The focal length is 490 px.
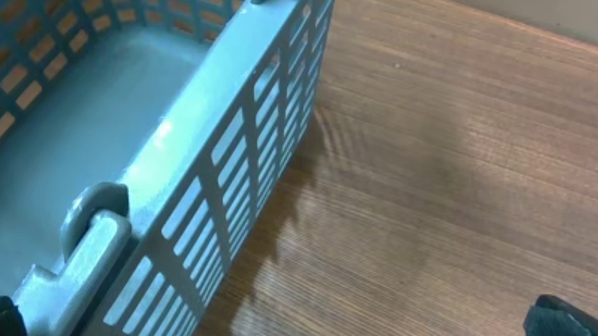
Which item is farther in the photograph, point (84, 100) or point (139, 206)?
point (84, 100)

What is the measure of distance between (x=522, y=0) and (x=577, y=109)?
12.7 cm

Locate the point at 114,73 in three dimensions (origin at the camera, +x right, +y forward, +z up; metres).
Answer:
(-0.176, 0.450, 0.089)

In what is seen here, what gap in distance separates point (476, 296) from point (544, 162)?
0.467 ft

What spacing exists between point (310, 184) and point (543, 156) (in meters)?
0.21

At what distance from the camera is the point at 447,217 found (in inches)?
16.25

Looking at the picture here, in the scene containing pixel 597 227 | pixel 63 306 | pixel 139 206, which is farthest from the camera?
pixel 597 227

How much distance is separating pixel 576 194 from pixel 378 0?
27.7 cm

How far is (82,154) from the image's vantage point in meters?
0.41

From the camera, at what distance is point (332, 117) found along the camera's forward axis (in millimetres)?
461

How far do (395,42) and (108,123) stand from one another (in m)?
0.29

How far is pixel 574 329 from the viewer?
0.268 ft

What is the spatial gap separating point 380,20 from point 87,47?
30.1 cm

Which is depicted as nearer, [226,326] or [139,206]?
[139,206]

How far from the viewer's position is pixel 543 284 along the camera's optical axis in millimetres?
385

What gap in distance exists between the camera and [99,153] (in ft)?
1.35

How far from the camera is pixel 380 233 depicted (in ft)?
1.33

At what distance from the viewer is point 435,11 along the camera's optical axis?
0.52m

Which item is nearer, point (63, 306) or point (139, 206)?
point (63, 306)

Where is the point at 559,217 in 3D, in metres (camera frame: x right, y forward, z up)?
(0.216, 0.411, -0.041)

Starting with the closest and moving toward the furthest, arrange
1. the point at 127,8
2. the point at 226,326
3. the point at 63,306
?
the point at 63,306, the point at 226,326, the point at 127,8

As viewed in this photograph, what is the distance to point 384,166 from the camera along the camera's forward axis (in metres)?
0.44

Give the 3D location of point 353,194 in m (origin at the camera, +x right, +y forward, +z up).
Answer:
(0.046, 0.423, -0.023)
